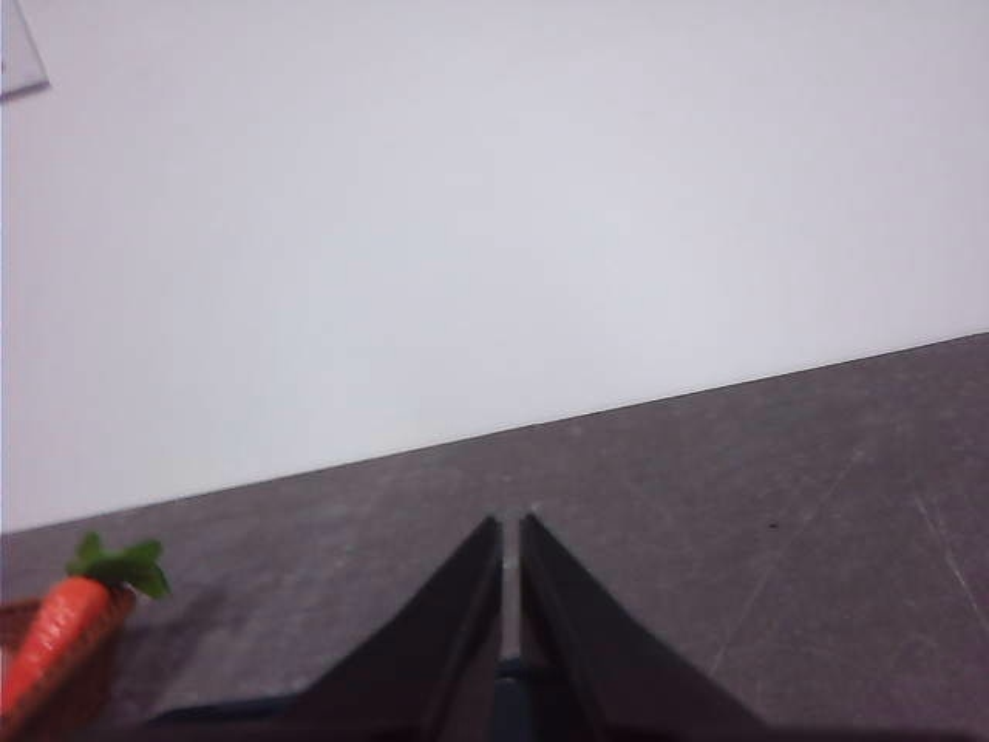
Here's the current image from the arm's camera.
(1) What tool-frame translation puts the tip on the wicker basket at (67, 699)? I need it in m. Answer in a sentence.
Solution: Move the gripper 0.258m to the left, 0.256m down and 0.206m forward.
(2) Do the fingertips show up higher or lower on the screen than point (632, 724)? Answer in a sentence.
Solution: In the 2D image, the fingertips appear higher than point (632, 724).
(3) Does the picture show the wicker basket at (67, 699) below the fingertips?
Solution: Yes.
